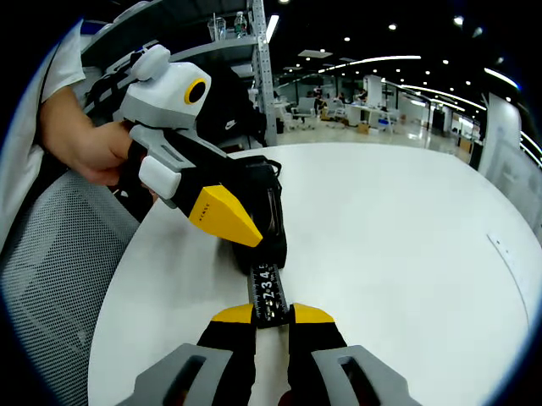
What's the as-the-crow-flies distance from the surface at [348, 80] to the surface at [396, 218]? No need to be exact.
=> 6.40 metres
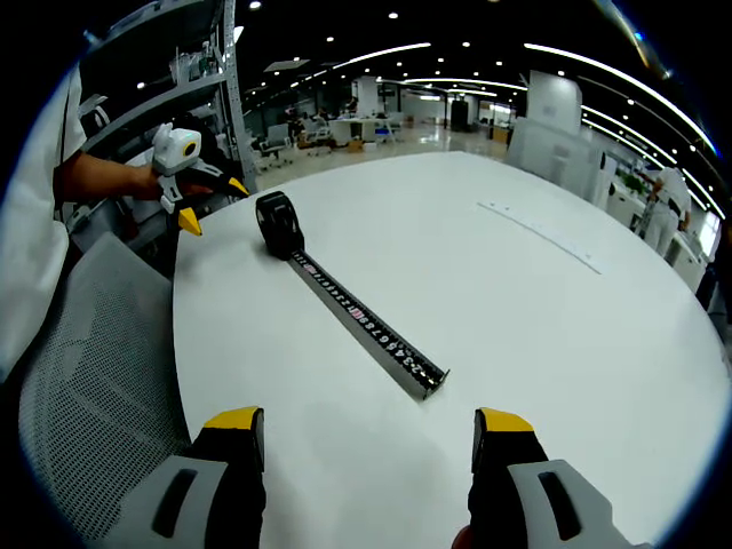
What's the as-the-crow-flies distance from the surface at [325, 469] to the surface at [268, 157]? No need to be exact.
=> 5.31 metres
